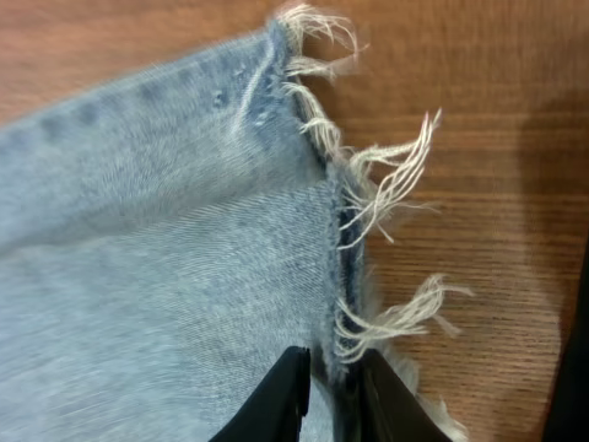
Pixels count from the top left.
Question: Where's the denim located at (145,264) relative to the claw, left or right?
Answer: left

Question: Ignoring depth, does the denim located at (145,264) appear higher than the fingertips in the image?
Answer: yes

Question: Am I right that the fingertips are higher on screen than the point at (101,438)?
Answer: yes

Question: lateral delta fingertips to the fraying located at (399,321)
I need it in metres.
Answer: right: 0.023

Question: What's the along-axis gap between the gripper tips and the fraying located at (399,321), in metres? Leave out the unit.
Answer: 0.038

